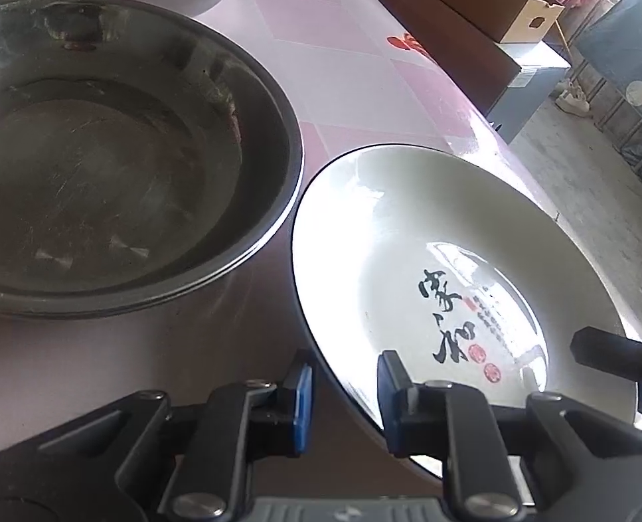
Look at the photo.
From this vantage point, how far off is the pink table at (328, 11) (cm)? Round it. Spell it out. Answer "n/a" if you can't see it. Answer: Forty-one centimetres
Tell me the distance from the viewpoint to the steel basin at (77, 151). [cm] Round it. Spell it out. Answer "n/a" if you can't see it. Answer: Twenty centimetres
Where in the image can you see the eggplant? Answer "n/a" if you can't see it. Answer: n/a
